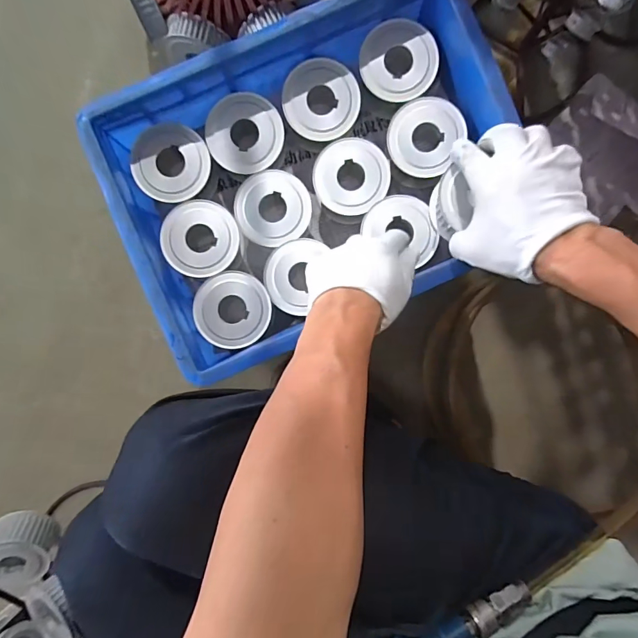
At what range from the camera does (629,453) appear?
685mm

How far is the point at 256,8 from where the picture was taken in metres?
0.538

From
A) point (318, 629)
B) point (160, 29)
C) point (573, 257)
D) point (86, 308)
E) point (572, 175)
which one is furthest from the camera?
point (86, 308)

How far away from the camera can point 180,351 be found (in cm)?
40.6

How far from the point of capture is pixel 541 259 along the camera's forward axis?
0.318m

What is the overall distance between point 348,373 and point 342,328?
38 millimetres

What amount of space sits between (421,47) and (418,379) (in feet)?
1.527

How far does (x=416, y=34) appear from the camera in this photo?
0.430 m

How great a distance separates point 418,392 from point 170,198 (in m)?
0.477

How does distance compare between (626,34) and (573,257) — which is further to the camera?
(626,34)

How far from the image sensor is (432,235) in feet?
1.453

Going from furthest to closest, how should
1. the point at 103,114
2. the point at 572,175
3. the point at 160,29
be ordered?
the point at 160,29, the point at 103,114, the point at 572,175

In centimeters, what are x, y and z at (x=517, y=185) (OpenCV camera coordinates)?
(16.0, -10.8, 32.4)

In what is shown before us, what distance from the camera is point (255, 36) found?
40.4cm

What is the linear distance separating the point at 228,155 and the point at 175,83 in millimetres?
82

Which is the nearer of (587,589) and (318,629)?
(318,629)

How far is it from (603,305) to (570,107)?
21.34 inches

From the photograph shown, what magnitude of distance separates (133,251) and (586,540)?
1.613 feet

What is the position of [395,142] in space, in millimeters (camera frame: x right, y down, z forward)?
(84, -196, 444)

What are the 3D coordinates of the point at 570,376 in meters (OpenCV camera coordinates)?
(0.431, 0.099, 0.689)

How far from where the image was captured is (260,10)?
536 millimetres

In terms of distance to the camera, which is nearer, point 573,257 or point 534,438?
point 573,257

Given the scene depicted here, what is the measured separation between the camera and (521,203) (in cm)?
32.1
